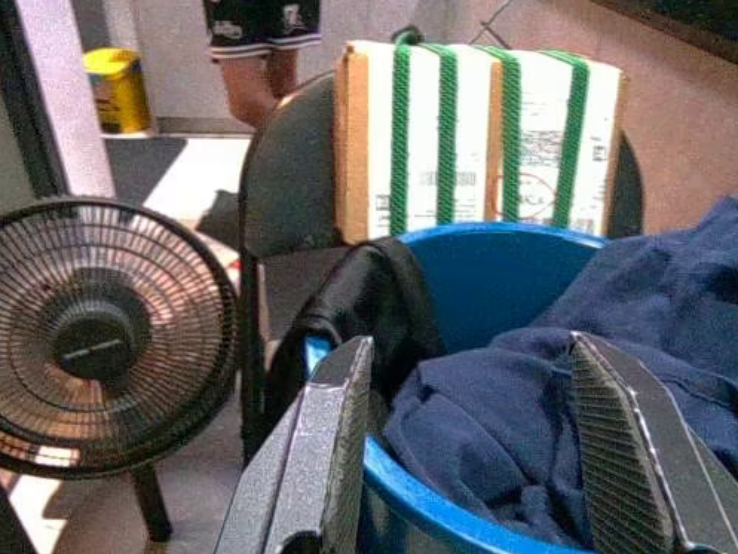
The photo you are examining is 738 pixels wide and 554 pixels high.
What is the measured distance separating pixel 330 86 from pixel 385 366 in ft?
1.03

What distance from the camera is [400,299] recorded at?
0.43 m

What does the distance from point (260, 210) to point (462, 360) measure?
1.005 ft

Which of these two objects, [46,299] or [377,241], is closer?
[377,241]

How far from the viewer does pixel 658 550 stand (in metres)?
0.07

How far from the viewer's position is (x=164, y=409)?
2.416 feet

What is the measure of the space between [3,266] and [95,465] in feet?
0.82

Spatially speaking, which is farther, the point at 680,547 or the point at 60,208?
the point at 60,208

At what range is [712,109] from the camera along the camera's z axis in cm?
63.1

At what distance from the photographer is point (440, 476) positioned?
30.1cm

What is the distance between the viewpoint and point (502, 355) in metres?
0.37

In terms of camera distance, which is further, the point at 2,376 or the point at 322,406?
the point at 2,376

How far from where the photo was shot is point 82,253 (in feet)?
2.18

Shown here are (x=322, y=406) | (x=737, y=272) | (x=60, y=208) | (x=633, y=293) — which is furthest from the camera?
(x=60, y=208)

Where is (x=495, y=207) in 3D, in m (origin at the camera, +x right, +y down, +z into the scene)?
(0.114, -0.063, 0.530)

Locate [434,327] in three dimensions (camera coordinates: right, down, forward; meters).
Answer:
(0.049, 0.037, 0.441)

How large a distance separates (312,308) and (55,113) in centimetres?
99.7

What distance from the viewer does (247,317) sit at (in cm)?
63.5

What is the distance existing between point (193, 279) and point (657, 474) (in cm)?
67.7

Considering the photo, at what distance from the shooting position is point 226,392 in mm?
750

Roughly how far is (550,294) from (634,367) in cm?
43.2

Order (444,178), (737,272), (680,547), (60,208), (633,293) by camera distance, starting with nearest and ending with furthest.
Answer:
(680,547) → (737,272) → (633,293) → (444,178) → (60,208)

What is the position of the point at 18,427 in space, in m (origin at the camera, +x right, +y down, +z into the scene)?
(-0.386, 0.166, 0.678)
